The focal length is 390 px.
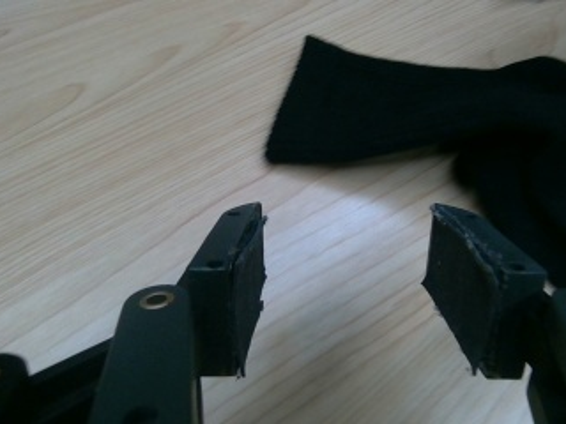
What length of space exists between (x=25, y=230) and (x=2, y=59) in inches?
4.24

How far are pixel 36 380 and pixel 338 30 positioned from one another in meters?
0.202

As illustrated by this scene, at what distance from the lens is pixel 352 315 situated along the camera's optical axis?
127mm

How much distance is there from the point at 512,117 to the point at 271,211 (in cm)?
10.3

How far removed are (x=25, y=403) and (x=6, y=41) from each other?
0.217 metres

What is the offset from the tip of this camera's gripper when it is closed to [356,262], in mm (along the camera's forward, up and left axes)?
(24, -11, -9)

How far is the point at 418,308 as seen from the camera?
0.416ft

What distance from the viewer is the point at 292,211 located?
0.148 m

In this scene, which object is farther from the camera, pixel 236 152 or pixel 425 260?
pixel 236 152

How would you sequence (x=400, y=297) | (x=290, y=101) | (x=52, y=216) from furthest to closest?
(x=290, y=101) → (x=52, y=216) → (x=400, y=297)

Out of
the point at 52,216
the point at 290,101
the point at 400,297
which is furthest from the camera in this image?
the point at 290,101

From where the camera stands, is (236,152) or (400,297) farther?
(236,152)

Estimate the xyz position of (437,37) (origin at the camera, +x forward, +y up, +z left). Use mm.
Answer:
(201, 94, -84)

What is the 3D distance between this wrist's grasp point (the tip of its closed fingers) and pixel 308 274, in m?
0.028

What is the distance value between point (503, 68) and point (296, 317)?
0.529 feet

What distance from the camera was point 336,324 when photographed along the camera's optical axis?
0.125 m

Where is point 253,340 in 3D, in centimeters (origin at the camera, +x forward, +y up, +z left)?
(12.4, -4.1, 0.9)

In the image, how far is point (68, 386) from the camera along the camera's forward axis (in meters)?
0.065

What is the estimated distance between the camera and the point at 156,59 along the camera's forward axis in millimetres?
198

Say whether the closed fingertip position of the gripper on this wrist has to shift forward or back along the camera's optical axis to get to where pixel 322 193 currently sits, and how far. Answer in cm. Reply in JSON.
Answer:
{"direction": "forward", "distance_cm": 4.0}

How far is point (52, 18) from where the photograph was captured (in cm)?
21.8

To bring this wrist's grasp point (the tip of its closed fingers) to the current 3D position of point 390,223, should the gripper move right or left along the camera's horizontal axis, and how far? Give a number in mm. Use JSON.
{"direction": "right", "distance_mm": 23}

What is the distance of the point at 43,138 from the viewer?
172 millimetres

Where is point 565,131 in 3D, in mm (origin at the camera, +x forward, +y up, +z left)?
(150, 33, -117)

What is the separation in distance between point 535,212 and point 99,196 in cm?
16.6

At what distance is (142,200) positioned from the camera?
15.4 centimetres

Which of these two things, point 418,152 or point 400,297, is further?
point 418,152
